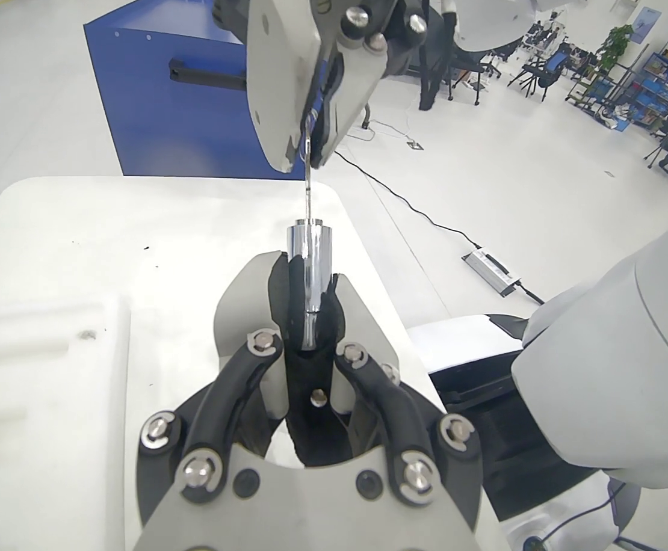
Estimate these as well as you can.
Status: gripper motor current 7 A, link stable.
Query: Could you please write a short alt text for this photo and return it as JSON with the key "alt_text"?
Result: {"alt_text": "Two robotic grippers holding a shiny metal piece above a white table in a bright workspace"}
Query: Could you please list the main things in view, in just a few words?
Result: Robot grippers, shiny metal piece, white table, blue cabinet, cables, chairs, plant.
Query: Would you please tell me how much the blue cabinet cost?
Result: I'm sorry, but I can't tell the cabinet's price from the photo.
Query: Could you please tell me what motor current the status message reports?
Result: The status message reports a gripper motor current of 7 A.
Query: Of the two, the spot at pixel column 518, row 70 and the point at column 310, row 272, which is closest to the camera? Answer in JSON.
Result: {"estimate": "point at column 310, row 272"}
